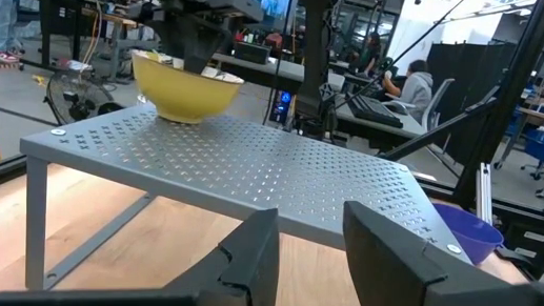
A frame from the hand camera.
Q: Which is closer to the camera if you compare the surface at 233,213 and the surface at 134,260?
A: surface at 233,213
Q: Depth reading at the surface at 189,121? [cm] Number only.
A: 34.7
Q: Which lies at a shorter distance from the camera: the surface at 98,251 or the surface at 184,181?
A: surface at 184,181
